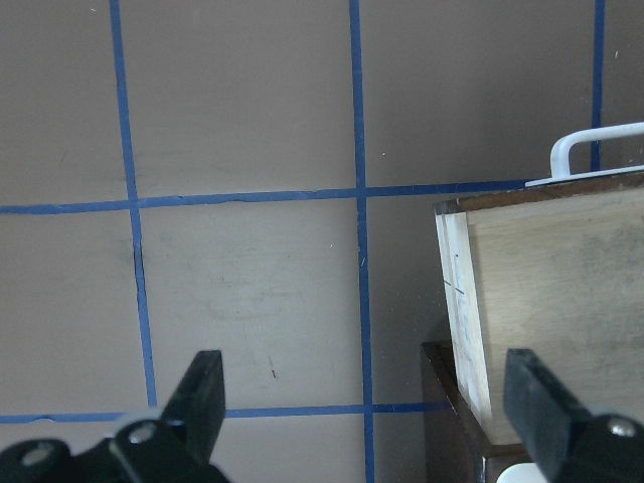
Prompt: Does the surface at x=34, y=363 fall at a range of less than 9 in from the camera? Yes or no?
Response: No.

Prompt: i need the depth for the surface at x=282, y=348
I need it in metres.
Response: About 0.504 m.

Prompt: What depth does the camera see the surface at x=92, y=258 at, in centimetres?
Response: About 49.5 cm.

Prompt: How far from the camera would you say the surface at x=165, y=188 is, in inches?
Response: About 19.1 in.

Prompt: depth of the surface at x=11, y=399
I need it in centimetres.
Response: About 51.6 cm.

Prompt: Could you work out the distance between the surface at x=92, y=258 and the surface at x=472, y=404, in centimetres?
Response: About 39.9 cm.

